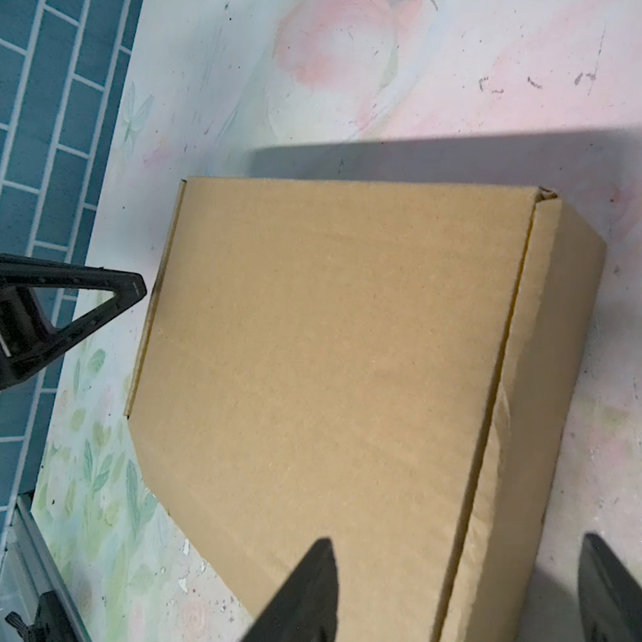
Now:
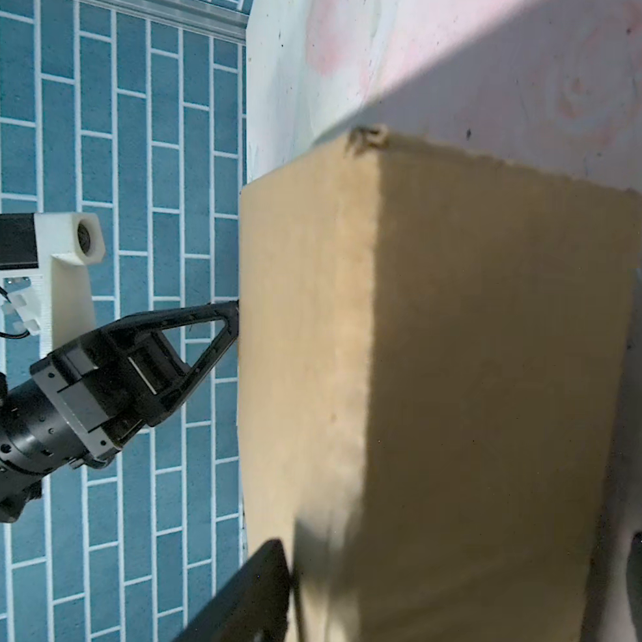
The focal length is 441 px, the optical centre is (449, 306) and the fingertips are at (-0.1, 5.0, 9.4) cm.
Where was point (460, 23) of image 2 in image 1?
[485, 128]
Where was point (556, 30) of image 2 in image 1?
[563, 175]
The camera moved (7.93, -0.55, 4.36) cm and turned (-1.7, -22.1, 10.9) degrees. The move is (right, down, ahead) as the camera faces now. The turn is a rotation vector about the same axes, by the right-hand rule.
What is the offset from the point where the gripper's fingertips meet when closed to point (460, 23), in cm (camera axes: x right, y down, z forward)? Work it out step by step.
Match in image 1: (485, 128)
Lens distortion: small
Without the rotation = (485, 128) rotated by (1.7, 22.1, -10.9) degrees = (630, 73)
Disparity in x = 630 - 460 = 170 px
Pixels from centre = 630 - 449 = 181 px
Depth = (focal length · move right - pixels from centre · move ahead) / disparity = (441 · 7.93 - 181 · 4.36) / 170 = (3497.13 - 789.16) / 170 = 2707.97 / 170 = 15.9 cm
Right of the camera ≈ 0.4 cm
Down from the camera ≈ -9.6 cm
Offset = (right, down, depth) - fingertips = (0.4, -9.6, 15.9) - (-0.1, 5.0, 9.4) = (0.5, -14.6, 6.5) cm
Between the fingers? no
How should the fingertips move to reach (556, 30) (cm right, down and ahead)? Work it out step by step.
Match in image 1: (563, 175)
Lens distortion: small
Without the rotation = (563, 175) rotated by (1.7, 22.1, -10.9) degrees = (741, 92)
Disparity in x = 741 - 556 = 185 px
Pixels from centre = 741 - 449 = 292 px
Depth = (focal length · move right - pixels from centre · move ahead) / disparity = (441 · 7.93 - 292 · 4.36) / 185 = (3497.13 - 1273.12) / 185 = 2224.01 / 185 = 12.0 cm
Right of the camera ≈ 2.9 cm
Down from the camera ≈ -7.0 cm
Offset = (right, down, depth) - fingertips = (2.9, -7.0, 12.0) - (-0.1, 5.0, 9.4) = (3.0, -12.0, 2.6) cm
Between the fingers? no
